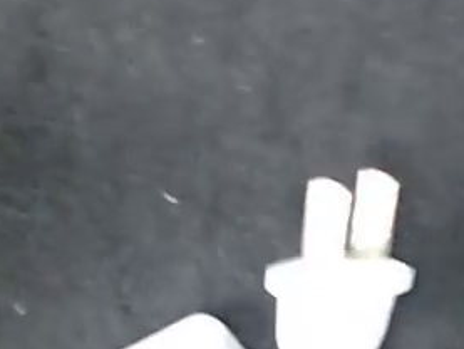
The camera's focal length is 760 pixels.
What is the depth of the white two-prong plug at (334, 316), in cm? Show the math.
Real size ≈ 2.3 cm
Endpoints: (265, 286), (382, 338)
Size in the image = √((382 - 265)² + (338 - 286)²) = 128 px
Depth = focal length × real size / size in the image = 760 × 2.3 / 128 = 13.7 cm
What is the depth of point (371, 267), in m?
0.13
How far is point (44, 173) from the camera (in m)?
0.13
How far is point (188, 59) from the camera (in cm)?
11.8
